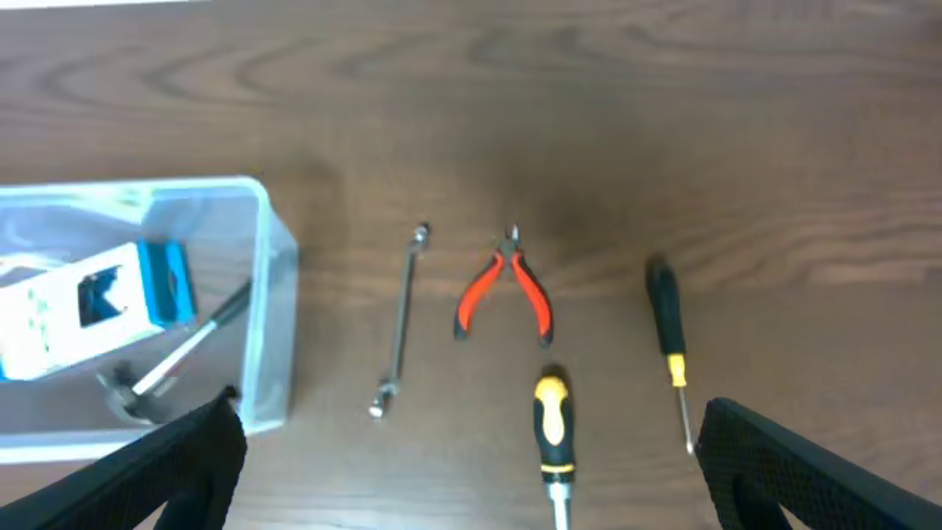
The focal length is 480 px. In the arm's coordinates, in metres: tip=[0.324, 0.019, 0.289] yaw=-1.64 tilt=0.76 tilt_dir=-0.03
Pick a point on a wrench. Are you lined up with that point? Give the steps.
Wrench: at (387, 390)
Spot straight below the gripper: (479, 429)
Offset right in the picture ≈ -0.075 m
Offset up in the picture ≈ 0.029 m
Picture right, in the arm's axes = (cos(yaw), sin(yaw)) = (cos(-1.64), sin(-1.64)) = (-0.069, -0.998)
Picture up, in the arm's axes = (-sin(yaw), cos(yaw)) = (0.998, -0.069)
Move = offset right * picture right + offset up * picture up = -0.075 * (-0.069, -0.998) + 0.029 * (0.998, -0.069) = (0.034, 0.073) m
Target = tip + move = (0.324, 0.019) + (0.034, 0.073) = (0.358, 0.092) m
Distance to move = sqrt(0.034^2 + 0.073^2) = 0.081 m
Lined up (within 0.02 m)? 0.081 >= 0.02, so no
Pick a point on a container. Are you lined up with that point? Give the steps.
Container: at (66, 221)
Spot straight below the gripper: (479, 429)
Offset right in the picture ≈ -0.336 m
Offset up in the picture ≈ 0.156 m
Picture right, in the arm's axes = (cos(yaw), sin(yaw)) = (cos(-1.64), sin(-1.64)) = (-0.069, -0.998)
Picture up, in the arm's axes = (-sin(yaw), cos(yaw)) = (0.998, -0.069)
Move = offset right * picture right + offset up * picture up = -0.336 * (-0.069, -0.998) + 0.156 * (0.998, -0.069) = (0.179, 0.325) m
Target = tip + move = (0.324, 0.019) + (0.179, 0.325) = (0.503, 0.344) m
Distance to move = sqrt(0.179^2 + 0.325^2) = 0.371 m
Lined up (within 0.02 m)? 0.371 >= 0.02, so no
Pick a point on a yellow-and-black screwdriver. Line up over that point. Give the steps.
Yellow-and-black screwdriver: at (663, 281)
Spot straight below the gripper: (479, 429)
Offset right in the picture ≈ 0.151 m
Offset up in the picture ≈ 0.117 m
Picture right, in the arm's axes = (cos(yaw), sin(yaw)) = (cos(-1.64), sin(-1.64)) = (-0.069, -0.998)
Picture up, in the arm's axes = (-sin(yaw), cos(yaw)) = (0.998, -0.069)
Move = offset right * picture right + offset up * picture up = 0.151 * (-0.069, -0.998) + 0.117 * (0.998, -0.069) = (0.106, -0.159) m
Target = tip + move = (0.324, 0.019) + (0.106, -0.159) = (0.430, -0.140) m
Distance to move = sqrt(0.106^2 + (-0.159)^2) = 0.191 m
Lined up to begin with (within 0.02 m)? 0.191 >= 0.02, so no
